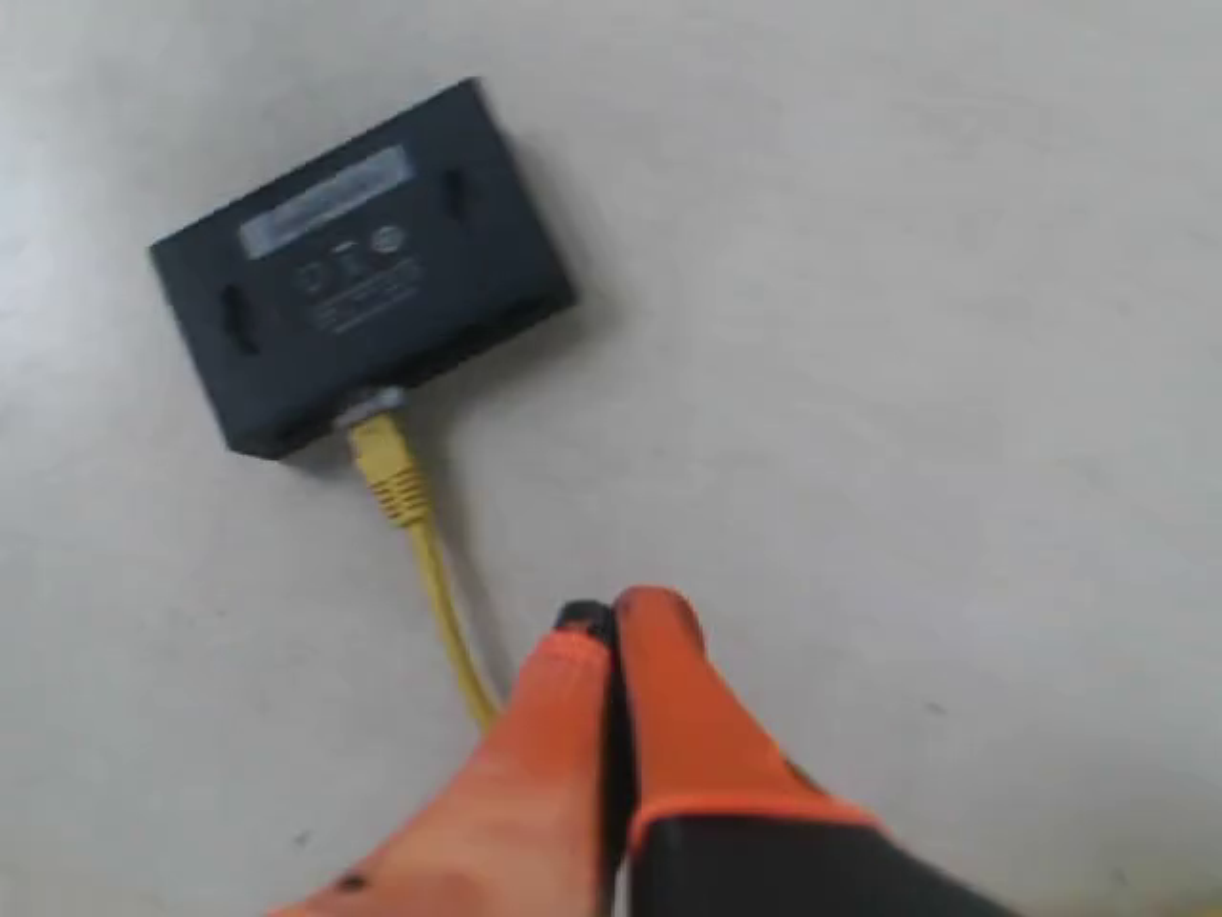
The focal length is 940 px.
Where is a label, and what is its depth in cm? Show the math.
Position in the image: (354, 186)
Edge pixels: (244, 245), (407, 158)
Apparent size = sqrt((407 - 244)**2 + (245 - 158)**2) = 185 px
True size ~ 4.1 cm
Distance from the camera = focal length * true size / apparent size = 940 * 4.1 / 185 = 20.8 cm
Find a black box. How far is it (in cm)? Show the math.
Position in the image: (396, 256)
Edge pixels: (195, 361), (523, 189)
Apparent size = sqrt((523 - 195)**2 + (361 - 189)**2) = 370 px
True size ~ 8.2 cm
Distance from the camera = focal length * true size / apparent size = 940 * 8.2 / 370 = 20.8 cm
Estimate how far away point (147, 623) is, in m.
0.227
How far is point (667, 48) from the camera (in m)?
0.241
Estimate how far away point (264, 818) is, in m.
0.220
